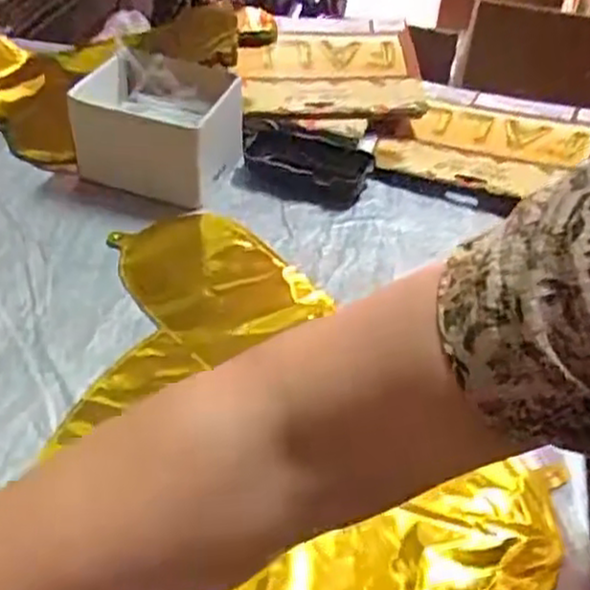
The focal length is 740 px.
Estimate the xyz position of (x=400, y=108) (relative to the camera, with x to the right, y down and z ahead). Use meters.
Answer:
(0.097, -0.172, 0.679)

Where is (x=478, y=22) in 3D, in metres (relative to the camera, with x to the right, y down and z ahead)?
(0.354, -0.527, 1.419)

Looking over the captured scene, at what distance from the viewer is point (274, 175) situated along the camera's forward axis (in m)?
0.624

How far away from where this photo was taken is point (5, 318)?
521mm

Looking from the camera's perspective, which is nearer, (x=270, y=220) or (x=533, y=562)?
(x=533, y=562)

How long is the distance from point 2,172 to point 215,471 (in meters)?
0.462

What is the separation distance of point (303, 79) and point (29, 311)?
336 mm

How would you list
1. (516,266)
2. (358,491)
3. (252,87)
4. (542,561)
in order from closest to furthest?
(516,266) < (358,491) < (542,561) < (252,87)

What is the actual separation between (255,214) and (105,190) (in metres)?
0.131

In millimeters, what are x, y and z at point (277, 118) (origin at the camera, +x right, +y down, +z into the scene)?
(-16, -159, 662)

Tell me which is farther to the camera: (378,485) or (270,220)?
(270,220)

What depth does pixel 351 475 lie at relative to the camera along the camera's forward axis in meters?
0.278

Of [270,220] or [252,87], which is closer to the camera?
[270,220]

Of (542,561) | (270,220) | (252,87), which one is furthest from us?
(252,87)

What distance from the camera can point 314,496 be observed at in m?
0.279

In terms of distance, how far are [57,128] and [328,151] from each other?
0.269m

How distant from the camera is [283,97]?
67.5 cm

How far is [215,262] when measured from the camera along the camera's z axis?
569 mm

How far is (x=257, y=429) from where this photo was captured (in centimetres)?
27.2

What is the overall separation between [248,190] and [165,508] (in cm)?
39.0

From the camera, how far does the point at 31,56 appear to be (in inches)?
29.96

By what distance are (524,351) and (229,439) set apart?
10.8 centimetres

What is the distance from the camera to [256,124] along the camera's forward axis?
0.654 meters
